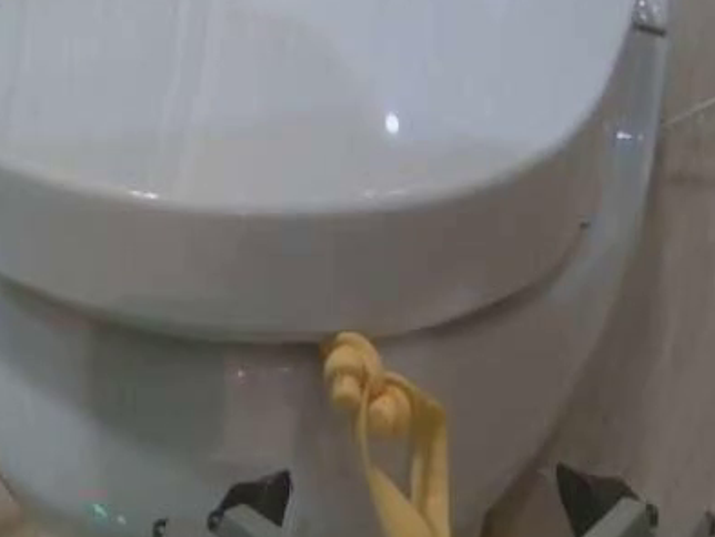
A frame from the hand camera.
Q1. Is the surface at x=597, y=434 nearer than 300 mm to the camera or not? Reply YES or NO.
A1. NO

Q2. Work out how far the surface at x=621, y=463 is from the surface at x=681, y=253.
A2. 209 mm

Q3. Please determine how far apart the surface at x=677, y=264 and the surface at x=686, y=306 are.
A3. 39 mm

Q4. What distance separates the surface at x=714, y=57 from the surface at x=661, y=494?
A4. 399 mm

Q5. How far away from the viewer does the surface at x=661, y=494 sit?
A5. 695 mm

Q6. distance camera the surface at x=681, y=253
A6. 664 mm

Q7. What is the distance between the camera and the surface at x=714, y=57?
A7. 655 mm

